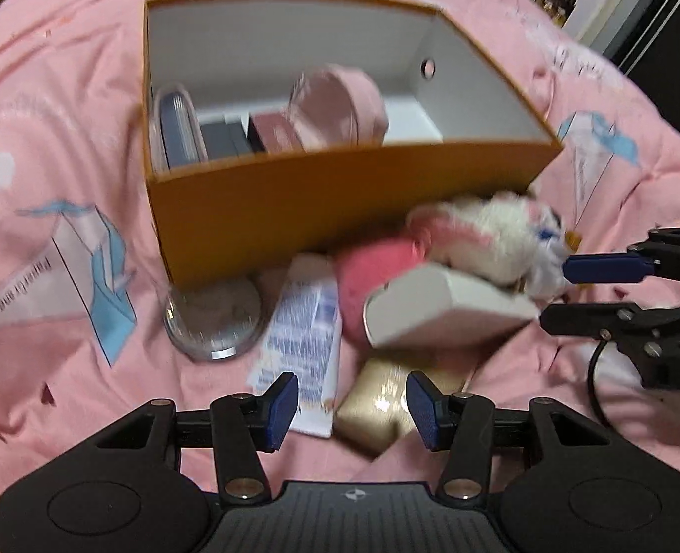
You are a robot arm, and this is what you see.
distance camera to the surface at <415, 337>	20 cm
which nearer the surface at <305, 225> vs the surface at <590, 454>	the surface at <590, 454>
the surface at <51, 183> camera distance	18 cm
